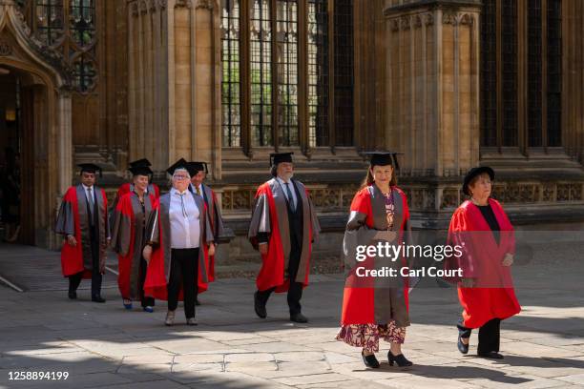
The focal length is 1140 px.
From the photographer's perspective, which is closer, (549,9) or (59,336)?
(59,336)

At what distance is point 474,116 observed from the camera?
20062 mm

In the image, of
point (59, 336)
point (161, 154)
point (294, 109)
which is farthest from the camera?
point (294, 109)

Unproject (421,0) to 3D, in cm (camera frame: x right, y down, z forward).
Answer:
(225, -338, 1978)

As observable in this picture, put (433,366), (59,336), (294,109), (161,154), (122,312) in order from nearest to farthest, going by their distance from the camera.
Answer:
1. (433,366)
2. (59,336)
3. (122,312)
4. (161,154)
5. (294,109)

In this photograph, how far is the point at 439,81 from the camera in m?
19.7

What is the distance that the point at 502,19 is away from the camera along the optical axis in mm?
23109

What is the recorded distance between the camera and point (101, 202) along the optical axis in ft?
45.8

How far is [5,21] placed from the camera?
664 inches

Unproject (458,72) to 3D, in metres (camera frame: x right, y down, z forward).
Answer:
(2.90, -2.12, 19.83)

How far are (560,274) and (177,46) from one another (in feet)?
22.1

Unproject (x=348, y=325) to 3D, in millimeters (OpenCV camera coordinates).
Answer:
(451, 1042, 9039)

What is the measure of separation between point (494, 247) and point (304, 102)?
11.7 m

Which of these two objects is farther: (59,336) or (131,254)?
(131,254)

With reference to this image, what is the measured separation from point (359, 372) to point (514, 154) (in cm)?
1512

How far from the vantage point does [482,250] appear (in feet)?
31.0

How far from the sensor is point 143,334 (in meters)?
10.8

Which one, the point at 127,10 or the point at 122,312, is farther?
the point at 127,10

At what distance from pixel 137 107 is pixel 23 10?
2.45 m

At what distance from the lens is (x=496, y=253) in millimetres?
9461

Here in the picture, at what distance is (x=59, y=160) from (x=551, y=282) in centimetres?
776

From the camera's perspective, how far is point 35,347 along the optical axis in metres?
9.88

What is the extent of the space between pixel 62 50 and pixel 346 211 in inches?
230
